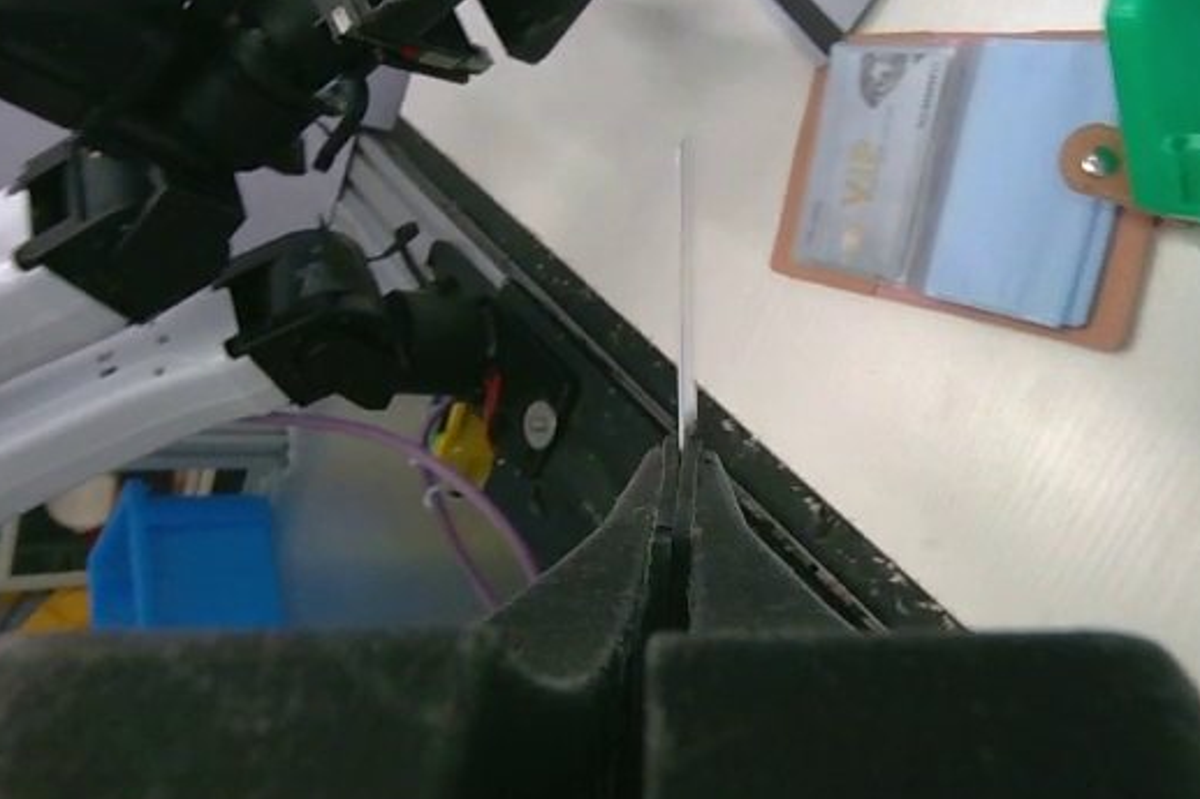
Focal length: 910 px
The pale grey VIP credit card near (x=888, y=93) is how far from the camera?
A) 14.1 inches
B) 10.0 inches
A

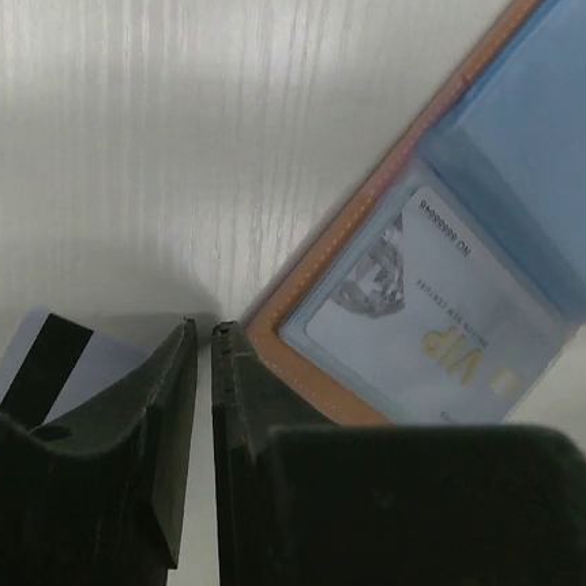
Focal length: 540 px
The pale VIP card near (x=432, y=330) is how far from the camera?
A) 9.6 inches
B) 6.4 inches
B

